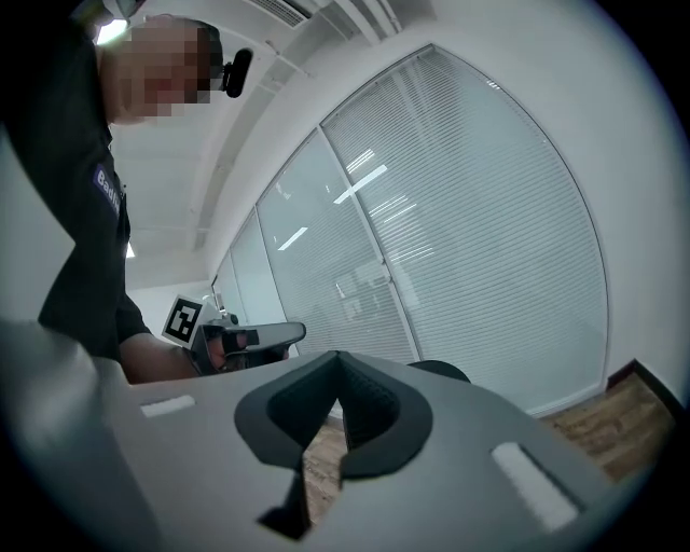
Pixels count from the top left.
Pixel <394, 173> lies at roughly 81 cm from the camera.
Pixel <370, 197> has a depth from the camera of 92 cm.
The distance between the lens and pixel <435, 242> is 74 cm.
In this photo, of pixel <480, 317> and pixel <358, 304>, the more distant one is pixel <358, 304>.
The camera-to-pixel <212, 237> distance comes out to 302 cm.
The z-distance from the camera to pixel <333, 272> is 115 cm.
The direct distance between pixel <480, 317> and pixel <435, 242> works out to 44 cm.
